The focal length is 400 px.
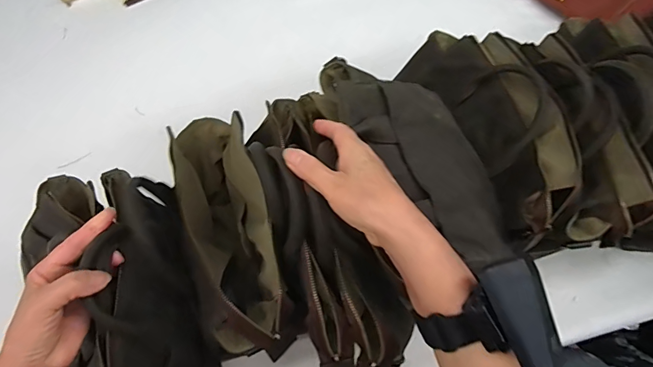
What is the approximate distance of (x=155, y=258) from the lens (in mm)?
398

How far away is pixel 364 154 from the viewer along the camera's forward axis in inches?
13.50

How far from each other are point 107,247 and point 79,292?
49 millimetres

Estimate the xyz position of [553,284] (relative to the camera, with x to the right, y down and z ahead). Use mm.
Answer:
(312, 138, 592)

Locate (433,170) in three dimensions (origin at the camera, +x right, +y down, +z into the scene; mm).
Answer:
(117, -15, 457)

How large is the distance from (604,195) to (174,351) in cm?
48.1

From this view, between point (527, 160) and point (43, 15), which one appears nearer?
point (527, 160)

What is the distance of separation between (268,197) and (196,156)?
17.1cm

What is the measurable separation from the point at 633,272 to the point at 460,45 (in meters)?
0.384

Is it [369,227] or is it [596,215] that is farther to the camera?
[596,215]

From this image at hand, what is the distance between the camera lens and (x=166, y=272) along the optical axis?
0.404 m

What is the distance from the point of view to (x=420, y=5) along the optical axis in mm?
846

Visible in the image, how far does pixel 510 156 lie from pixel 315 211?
0.868 ft

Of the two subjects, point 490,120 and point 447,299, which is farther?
point 490,120

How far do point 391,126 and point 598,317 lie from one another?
1.282 ft

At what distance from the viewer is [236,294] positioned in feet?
1.553

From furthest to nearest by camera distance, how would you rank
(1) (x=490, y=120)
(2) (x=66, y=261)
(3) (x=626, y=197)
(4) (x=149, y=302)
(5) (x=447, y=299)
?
(1) (x=490, y=120)
(3) (x=626, y=197)
(4) (x=149, y=302)
(2) (x=66, y=261)
(5) (x=447, y=299)

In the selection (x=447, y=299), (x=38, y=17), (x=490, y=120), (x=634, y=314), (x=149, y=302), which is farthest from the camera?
(x=38, y=17)

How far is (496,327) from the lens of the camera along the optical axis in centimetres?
27.2

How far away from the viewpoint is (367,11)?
0.849 meters

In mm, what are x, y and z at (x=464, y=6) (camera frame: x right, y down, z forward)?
(279, -362, 833)

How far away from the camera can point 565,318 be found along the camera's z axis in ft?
1.874

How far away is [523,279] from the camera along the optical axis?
0.872 feet
